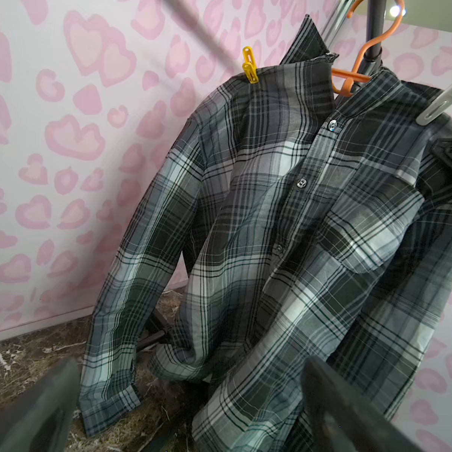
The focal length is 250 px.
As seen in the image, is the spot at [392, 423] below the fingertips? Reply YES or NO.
YES
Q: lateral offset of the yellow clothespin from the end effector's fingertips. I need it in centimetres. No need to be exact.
8 cm right
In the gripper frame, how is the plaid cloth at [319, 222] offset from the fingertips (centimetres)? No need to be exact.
16 cm right, then 5 cm down, then 21 cm forward
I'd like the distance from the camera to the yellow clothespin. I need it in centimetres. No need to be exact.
approx. 34 cm
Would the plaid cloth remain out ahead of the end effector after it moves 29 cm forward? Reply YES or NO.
NO
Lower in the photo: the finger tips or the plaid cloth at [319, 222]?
the finger tips
